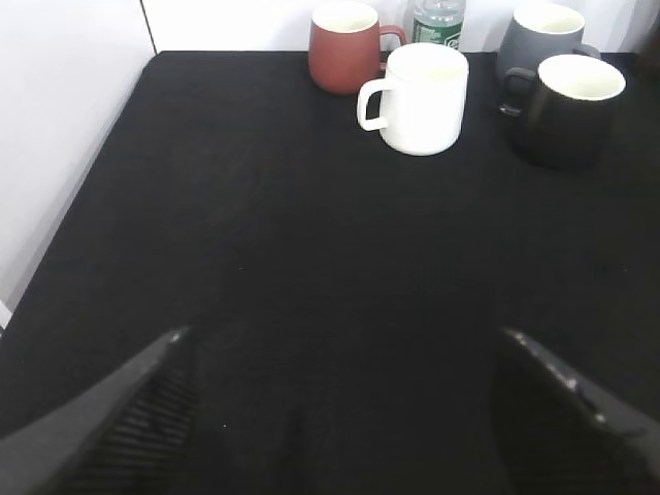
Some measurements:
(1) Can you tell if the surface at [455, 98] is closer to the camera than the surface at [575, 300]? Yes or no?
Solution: no
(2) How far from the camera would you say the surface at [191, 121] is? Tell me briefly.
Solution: It's roughly 58.5 cm from the lens.
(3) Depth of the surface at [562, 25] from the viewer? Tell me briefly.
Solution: I'd estimate 60.3 cm.
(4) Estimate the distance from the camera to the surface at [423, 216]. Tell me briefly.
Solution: The depth is 47.8 cm.
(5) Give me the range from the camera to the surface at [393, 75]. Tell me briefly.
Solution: The surface at [393, 75] sits about 51.7 cm away.
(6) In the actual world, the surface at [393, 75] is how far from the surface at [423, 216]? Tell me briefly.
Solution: Looks like 15.1 cm.
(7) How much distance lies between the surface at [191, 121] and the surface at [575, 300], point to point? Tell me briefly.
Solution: Best guess: 43.7 cm.
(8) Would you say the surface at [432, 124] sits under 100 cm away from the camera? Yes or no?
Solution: yes
